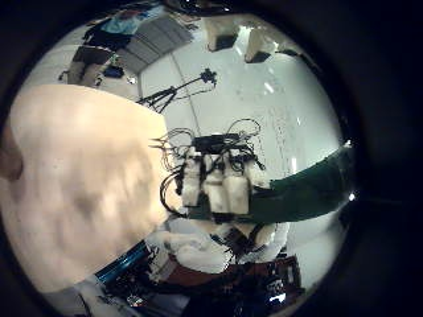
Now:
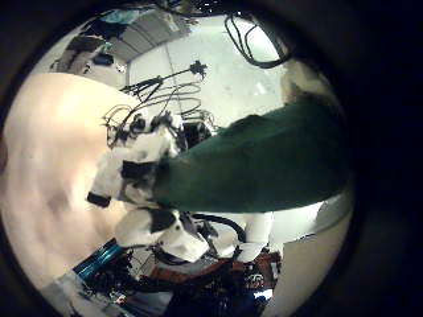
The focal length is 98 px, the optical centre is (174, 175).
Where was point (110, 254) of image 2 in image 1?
[132, 259]
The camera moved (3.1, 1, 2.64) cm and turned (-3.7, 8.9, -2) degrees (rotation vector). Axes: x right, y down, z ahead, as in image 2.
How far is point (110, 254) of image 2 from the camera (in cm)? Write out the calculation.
Match in image 1: (132, 259)
Lens distortion: too large to triangulate
Depth ≈ 34.9 cm
